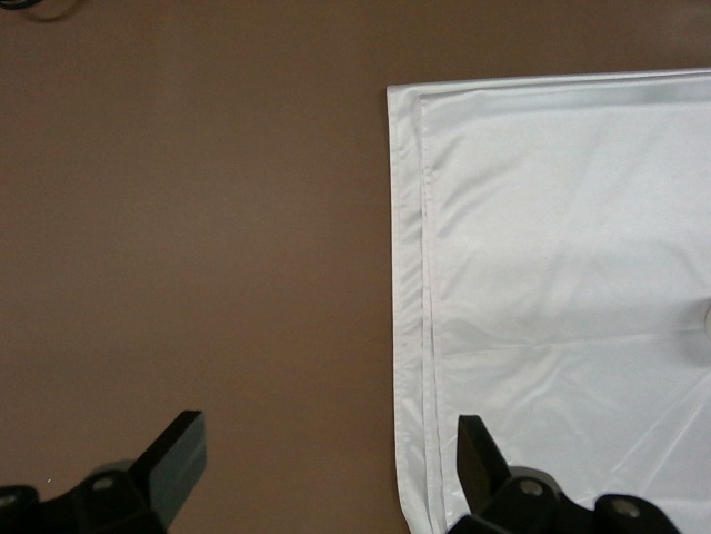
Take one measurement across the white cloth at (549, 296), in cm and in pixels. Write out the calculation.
Actual size ≈ 54.9 cm
Opposite edges: (549, 78), (549, 472)
Size in pixels = 472 - 78 = 394 px
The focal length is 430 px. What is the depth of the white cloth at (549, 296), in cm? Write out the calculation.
Depth = focal length * actual size / size in pixels = 430 * 54.9 / 394 = 59.9 cm
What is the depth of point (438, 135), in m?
0.581
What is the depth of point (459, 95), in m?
0.575
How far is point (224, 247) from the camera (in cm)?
60.4
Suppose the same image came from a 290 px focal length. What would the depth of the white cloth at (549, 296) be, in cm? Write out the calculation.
Depth = focal length * actual size / size in pixels = 290 * 54.9 / 394 = 40.4 cm
